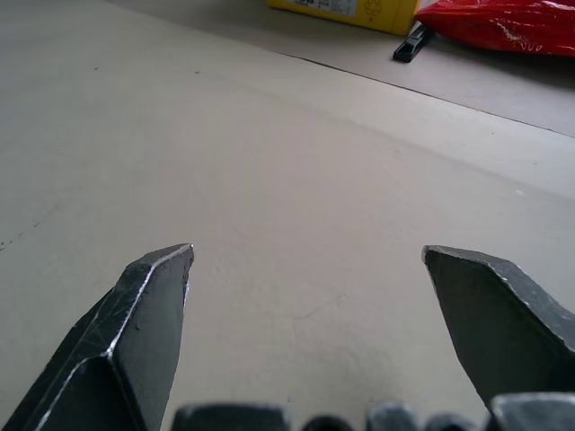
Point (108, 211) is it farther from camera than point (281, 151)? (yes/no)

no

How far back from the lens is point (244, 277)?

The depth is 0.134 meters.

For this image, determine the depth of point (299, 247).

The depth is 0.145 meters.

